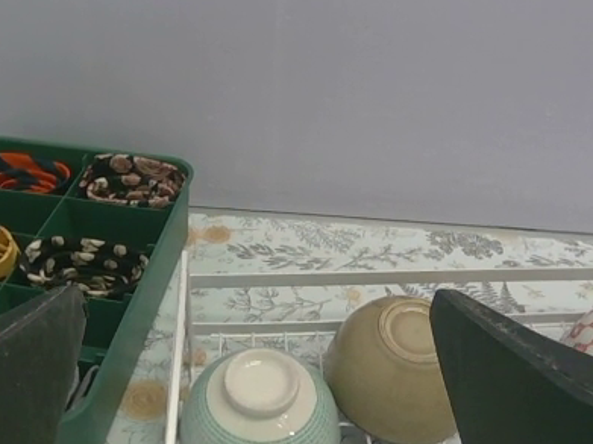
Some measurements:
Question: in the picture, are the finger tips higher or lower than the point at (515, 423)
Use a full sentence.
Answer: In the picture, the finger tips appear higher than the point at (515, 423).

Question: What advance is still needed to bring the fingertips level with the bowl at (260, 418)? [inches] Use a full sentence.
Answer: Along where the gripper points, the separation between its tips and the bowl at (260, 418) is 2.5 inches.

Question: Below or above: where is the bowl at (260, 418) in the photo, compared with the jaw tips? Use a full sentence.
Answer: The bowl at (260, 418) appears below the jaw tips in the photo.

